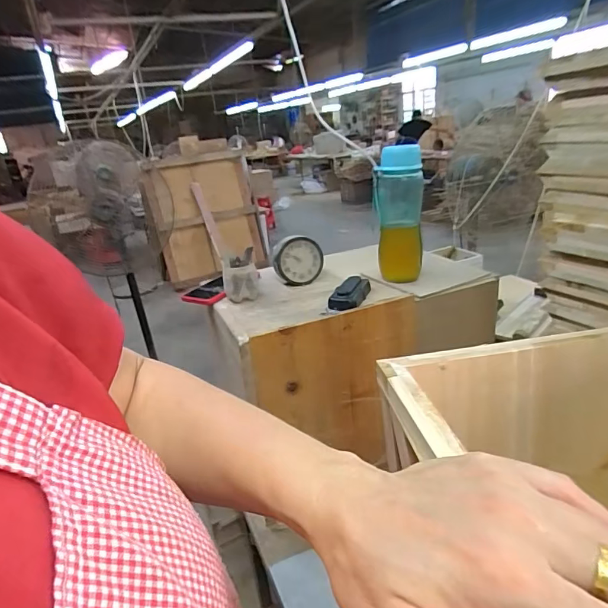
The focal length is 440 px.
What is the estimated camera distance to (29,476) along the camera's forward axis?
6.55 inches

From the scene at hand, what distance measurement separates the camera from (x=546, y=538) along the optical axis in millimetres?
174

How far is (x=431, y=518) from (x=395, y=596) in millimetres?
36

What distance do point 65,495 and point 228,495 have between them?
11.9 centimetres

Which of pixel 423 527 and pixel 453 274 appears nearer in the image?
pixel 423 527

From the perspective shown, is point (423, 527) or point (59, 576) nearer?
point (59, 576)

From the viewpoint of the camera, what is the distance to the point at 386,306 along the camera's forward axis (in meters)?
0.705

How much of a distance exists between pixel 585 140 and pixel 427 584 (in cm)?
50.7

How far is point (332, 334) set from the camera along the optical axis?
2.200 ft

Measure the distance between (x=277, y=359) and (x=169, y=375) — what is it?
348mm

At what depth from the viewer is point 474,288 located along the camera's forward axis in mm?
764

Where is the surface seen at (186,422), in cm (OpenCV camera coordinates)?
(-8.0, 8.1, 30.1)

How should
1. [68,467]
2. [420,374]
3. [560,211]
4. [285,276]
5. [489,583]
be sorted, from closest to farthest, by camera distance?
[489,583], [68,467], [420,374], [560,211], [285,276]

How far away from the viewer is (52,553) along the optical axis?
0.151 meters

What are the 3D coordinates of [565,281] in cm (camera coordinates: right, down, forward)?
(32.6, -2.8, 56.0)

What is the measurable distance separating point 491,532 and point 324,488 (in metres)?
0.081

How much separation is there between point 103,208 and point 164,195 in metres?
1.140

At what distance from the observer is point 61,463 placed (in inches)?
7.10

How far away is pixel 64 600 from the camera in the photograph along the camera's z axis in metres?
0.144

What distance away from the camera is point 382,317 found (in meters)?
0.707

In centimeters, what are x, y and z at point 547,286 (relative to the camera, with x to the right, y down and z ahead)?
(31.9, -2.3, 58.9)

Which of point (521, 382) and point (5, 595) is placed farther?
point (521, 382)

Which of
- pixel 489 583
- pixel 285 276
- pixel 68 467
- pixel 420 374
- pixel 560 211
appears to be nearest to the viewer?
pixel 489 583
